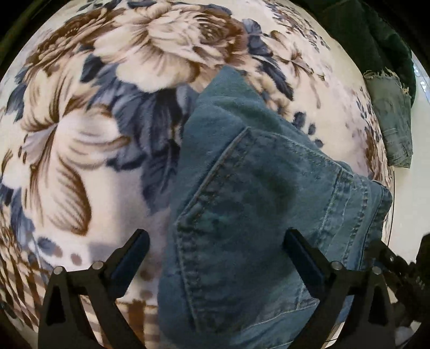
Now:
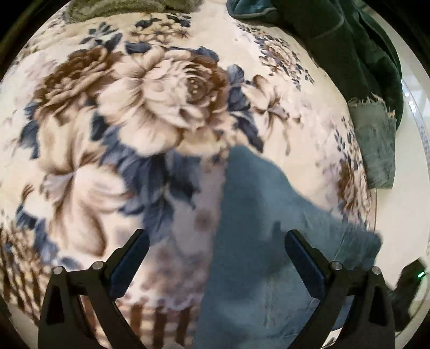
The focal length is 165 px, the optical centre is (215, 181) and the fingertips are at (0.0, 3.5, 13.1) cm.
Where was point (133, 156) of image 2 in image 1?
[132, 93]
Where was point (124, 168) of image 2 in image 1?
[119, 107]
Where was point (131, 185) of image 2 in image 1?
[127, 128]
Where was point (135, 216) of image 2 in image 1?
[131, 170]
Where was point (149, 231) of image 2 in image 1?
[150, 191]
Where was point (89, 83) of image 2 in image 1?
[86, 34]
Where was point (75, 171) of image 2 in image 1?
[58, 122]
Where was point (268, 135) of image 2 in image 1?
[296, 83]
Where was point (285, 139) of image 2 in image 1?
[314, 92]
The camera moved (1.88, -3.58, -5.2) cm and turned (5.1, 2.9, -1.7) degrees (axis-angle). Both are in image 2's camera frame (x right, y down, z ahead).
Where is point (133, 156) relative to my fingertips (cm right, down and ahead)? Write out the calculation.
In image 1: (132, 93)
Lens distortion: too large to triangulate
Depth ≈ 16.0 cm
Right of the camera ≈ -8.8 cm
Down from the camera ≈ -2.7 cm
From the fingertips = (right, down, depth) - fingertips = (-8.8, -2.7, 16.0) - (0.0, 3.5, 13.1) = (-8.8, -6.2, 2.9) cm
Would the fingertips close on that exact spot? no
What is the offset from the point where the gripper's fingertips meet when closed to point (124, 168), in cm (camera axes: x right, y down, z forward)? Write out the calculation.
In image 1: (119, 107)
Lens distortion: too large to triangulate
Depth ≈ 15.4 cm
Right of the camera ≈ -9.6 cm
Down from the camera ≈ -1.4 cm
From the fingertips = (right, down, depth) - fingertips = (-9.6, -1.4, 15.4) - (0.0, 3.5, 13.1) = (-9.6, -4.9, 2.3) cm
Would the fingertips close on that exact spot? no
